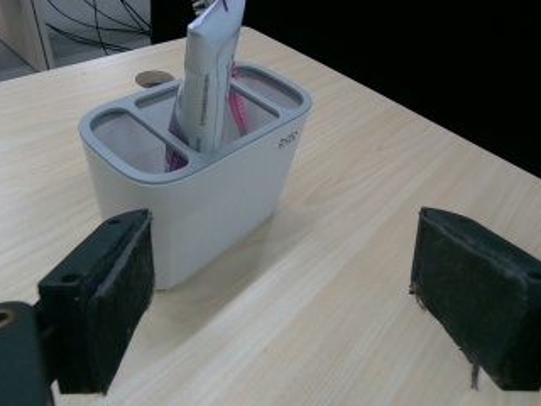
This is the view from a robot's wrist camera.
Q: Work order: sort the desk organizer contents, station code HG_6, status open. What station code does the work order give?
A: HG_6
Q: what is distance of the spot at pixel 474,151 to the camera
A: 18.6 inches
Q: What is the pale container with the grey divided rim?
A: It is a holder with separate compartments for keeping small items upright.
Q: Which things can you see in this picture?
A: I can see a light wooden table, a white and grey divided holder with a tube and pinkish items in it, black gripper fingers, and some dark cables in the background.
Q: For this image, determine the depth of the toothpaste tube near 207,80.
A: 6.1 inches
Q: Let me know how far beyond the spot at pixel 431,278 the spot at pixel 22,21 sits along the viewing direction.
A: 49.9 inches
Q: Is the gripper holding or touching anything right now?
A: No, its fingers are open and there is nothing between them.
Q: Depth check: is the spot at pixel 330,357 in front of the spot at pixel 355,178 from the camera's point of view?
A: yes
